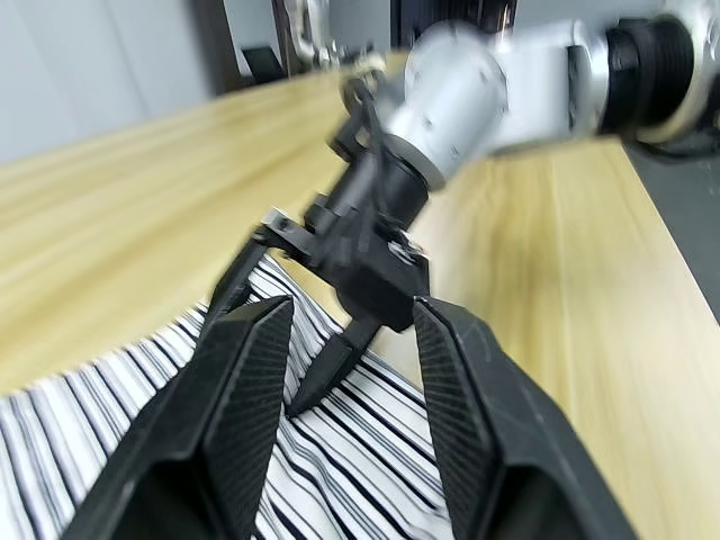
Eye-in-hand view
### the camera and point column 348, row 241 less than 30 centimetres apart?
yes

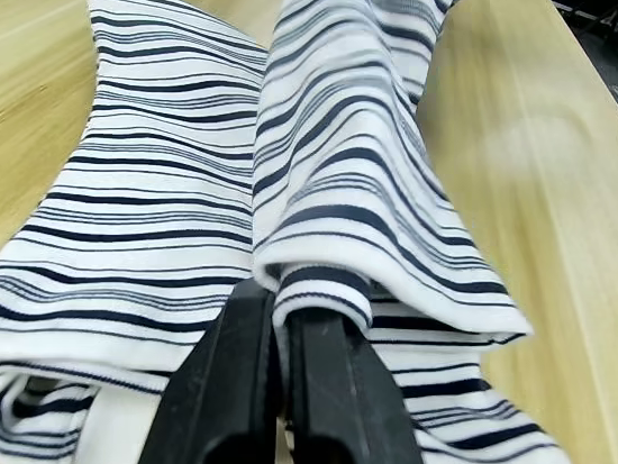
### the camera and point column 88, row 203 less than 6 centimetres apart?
no

